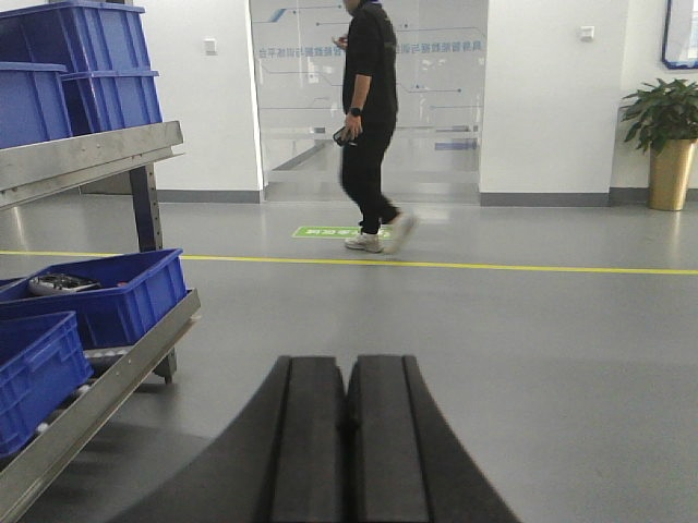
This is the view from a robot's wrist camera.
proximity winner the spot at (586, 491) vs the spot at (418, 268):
The spot at (586, 491).
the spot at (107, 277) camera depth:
5.7 feet.
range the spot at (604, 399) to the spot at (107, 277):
5.3 feet.
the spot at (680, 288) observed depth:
8.3 feet.
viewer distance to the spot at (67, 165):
3.9 feet.
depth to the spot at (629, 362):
6.3 feet.
